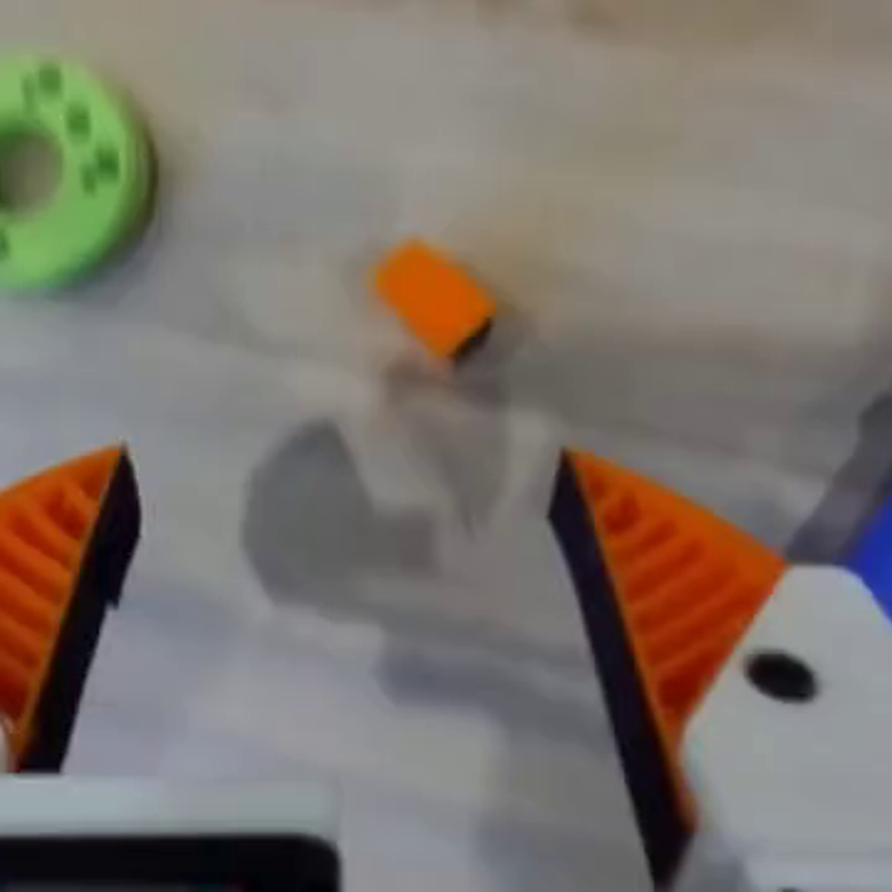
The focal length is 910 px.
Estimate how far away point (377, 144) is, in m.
0.33
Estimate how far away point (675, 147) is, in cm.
31.5
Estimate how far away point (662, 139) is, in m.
0.32
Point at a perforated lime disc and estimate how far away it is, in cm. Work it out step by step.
Position in the image: (23, 246)
Edge pixels: (29, 58), (29, 286)
Apparent span = 286 - 58 = 228 px
Physical span ≈ 8.3 cm
Depth = focal length × physical span / apparent span = 910 × 8.3 / 228 = 33.1 cm
